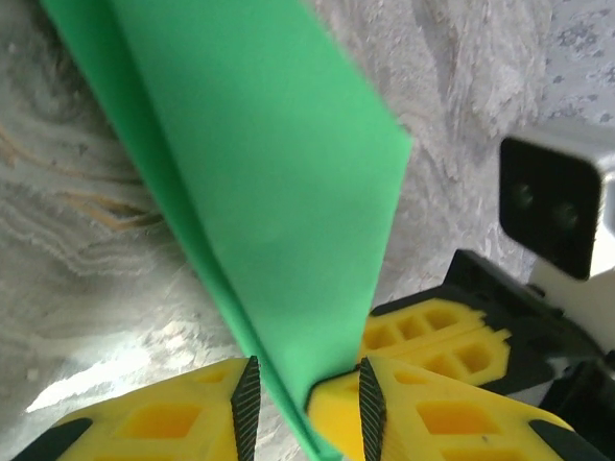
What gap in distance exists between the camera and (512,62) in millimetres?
404

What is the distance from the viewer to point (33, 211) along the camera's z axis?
8.3 centimetres

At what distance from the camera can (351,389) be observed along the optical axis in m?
0.12

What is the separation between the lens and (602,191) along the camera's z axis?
11.3 cm

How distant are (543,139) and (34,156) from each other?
0.456 ft

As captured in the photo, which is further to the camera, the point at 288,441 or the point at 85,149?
the point at 288,441

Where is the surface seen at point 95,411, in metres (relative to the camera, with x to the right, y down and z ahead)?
(-0.035, 0.030, 0.066)

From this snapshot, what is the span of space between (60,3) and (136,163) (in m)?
0.04

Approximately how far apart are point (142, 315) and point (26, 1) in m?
0.07

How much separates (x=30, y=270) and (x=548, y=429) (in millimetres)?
99

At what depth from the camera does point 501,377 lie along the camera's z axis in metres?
0.12

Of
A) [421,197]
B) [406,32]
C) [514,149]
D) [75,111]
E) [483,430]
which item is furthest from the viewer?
[421,197]

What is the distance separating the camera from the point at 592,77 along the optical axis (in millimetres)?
564

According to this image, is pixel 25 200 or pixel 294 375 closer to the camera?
pixel 25 200

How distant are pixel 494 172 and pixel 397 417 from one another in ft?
1.27

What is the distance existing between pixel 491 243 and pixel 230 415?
41.6 centimetres

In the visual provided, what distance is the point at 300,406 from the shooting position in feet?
0.43

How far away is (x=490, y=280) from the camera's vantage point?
0.541ft

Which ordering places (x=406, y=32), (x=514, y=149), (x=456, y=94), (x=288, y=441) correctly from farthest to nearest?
(x=456, y=94)
(x=406, y=32)
(x=288, y=441)
(x=514, y=149)

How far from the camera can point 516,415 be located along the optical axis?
0.07m

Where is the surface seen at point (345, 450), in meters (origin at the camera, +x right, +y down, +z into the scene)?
(0.011, 0.067, 0.125)

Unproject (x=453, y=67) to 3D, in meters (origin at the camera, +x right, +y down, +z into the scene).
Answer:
(0.098, -0.110, 0.273)
